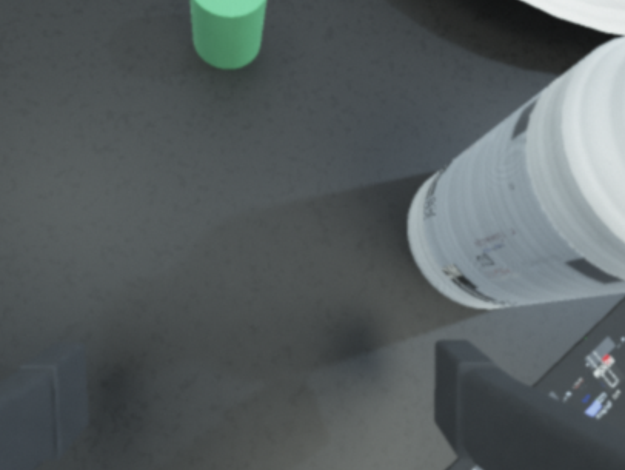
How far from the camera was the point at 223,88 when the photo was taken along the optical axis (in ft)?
0.62

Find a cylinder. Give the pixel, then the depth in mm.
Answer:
(227, 8), 161 mm

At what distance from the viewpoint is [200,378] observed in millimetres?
163

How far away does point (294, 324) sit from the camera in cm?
17.4

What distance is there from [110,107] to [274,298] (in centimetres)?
10.1

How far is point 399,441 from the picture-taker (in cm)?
17.2

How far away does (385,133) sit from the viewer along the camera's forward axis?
0.655ft

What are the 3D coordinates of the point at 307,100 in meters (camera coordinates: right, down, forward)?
(-0.003, -0.057, 0.196)

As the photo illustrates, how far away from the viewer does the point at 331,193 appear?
7.43 inches

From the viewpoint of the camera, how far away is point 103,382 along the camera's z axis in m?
0.16

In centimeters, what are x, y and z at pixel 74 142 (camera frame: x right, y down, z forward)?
(-9.3, -3.6, 17.3)

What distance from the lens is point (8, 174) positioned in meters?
0.17

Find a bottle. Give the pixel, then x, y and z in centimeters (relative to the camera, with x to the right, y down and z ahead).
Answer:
(608, 179), at (6.1, -1.2, 10.2)
